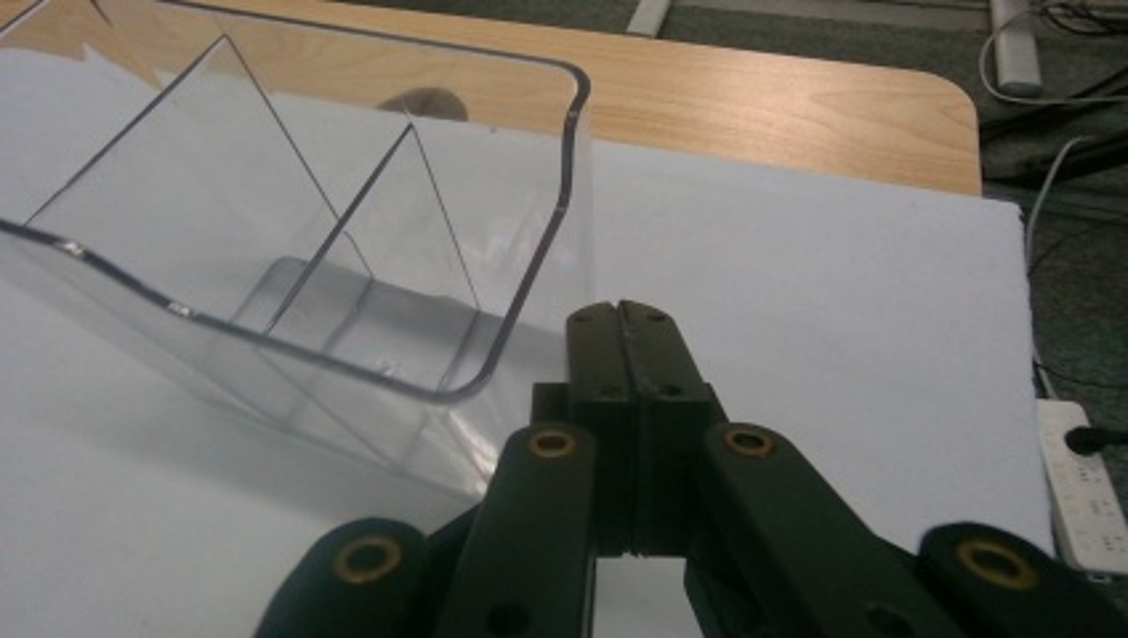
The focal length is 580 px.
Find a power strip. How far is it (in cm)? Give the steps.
Location: (1084, 479)
Edge pixels: (1065, 402), (1099, 572)
Span in the image = sqrt((1099 - 1065)**2 + (572 - 402)**2) = 173 px
True span ~ 21.6 cm
Depth = focal length * true span / span in the image = 580 * 21.6 / 173 = 72.4 cm
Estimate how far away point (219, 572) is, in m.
0.16
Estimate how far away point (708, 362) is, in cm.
18.0
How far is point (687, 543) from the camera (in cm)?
7.8
